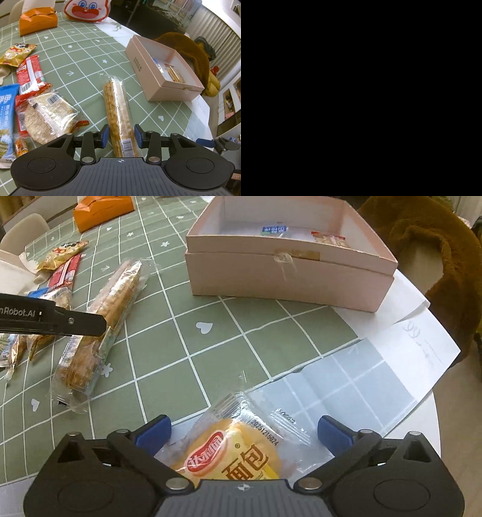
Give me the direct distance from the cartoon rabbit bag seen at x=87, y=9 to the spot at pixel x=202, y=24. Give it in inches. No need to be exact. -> roughly 173 inches
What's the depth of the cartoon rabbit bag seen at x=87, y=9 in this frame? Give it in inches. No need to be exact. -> roughly 14 inches
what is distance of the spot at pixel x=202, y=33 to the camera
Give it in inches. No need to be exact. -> roughly 107 inches
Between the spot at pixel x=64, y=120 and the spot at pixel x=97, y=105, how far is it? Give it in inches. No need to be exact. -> roughly 3 inches
